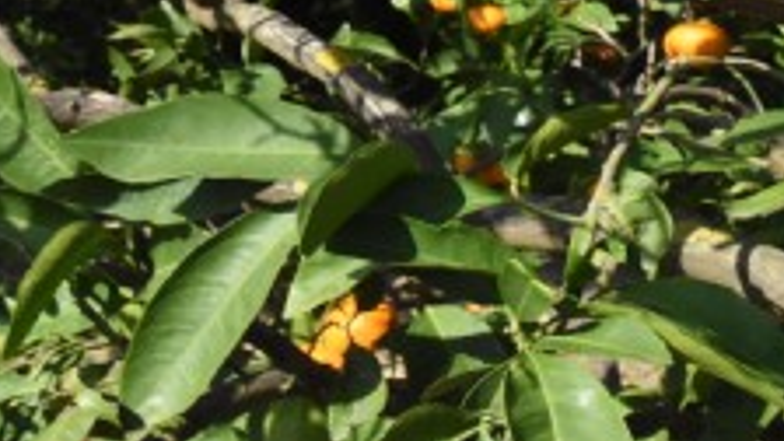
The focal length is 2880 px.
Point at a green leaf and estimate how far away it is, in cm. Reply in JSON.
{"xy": [211, 141], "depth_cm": 97.9}
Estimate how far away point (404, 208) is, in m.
0.98
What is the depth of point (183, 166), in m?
0.97
